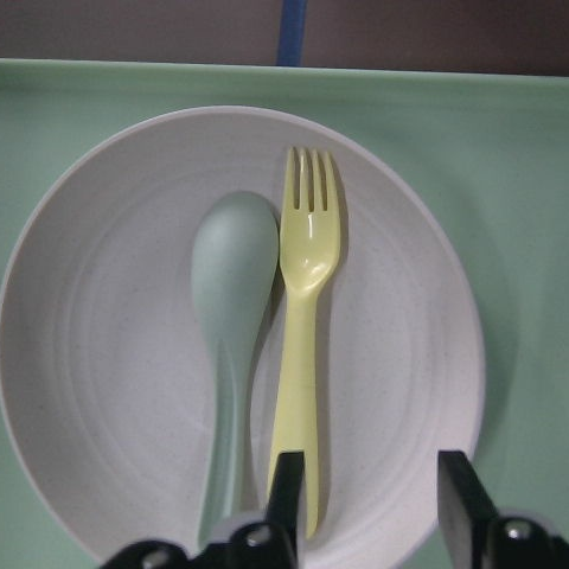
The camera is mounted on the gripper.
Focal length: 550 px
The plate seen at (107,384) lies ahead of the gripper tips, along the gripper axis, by 0.080 m.
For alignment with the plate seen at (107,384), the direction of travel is left.
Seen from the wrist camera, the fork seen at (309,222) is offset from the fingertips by 0.020 m left.
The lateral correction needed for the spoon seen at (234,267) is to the left.
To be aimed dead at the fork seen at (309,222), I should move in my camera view up.
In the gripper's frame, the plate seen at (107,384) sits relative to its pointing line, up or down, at 0.006 m up.
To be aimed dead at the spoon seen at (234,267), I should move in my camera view up.
